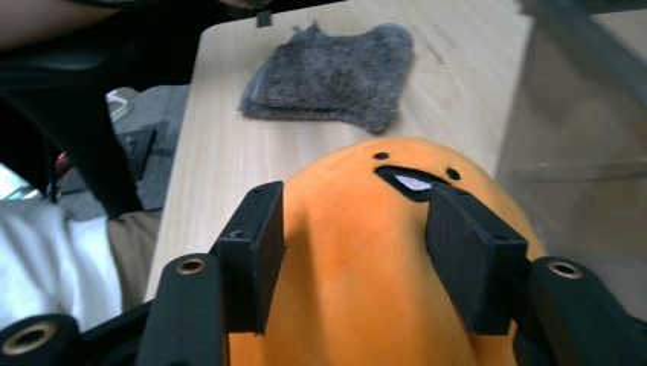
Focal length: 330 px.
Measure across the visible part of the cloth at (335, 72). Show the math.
Physical size ≈ 13.1 cm
Edges: (263, 64), (404, 80)
Size in the image = √((404 - 263)² + (80 - 64)²) = 142 px
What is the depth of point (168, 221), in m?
0.240
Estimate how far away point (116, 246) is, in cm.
31.4
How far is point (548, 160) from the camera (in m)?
0.151
